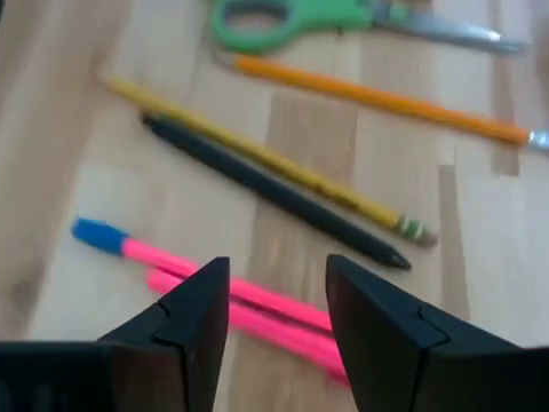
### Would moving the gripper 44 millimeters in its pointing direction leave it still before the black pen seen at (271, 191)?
Yes

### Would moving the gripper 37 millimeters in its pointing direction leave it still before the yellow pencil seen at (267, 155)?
Yes

